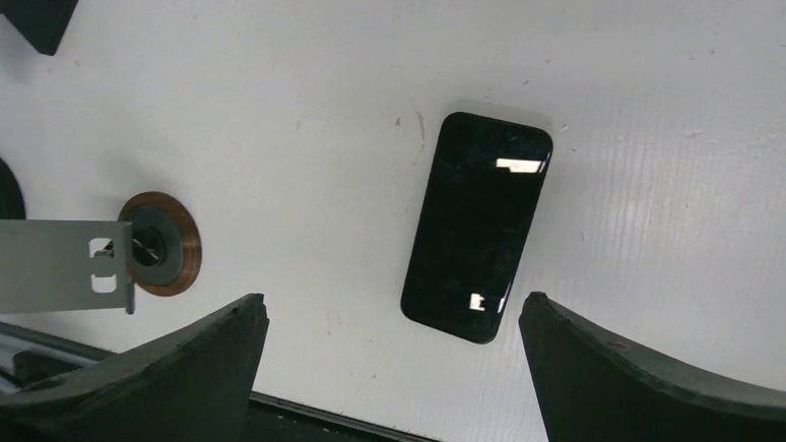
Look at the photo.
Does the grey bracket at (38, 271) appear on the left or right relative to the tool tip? left
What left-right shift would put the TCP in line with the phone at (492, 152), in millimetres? 61 right
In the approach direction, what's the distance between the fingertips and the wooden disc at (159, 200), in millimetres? 188
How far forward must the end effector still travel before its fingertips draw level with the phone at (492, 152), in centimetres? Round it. 14
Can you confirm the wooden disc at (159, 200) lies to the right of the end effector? No
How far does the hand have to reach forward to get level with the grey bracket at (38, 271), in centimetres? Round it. 10
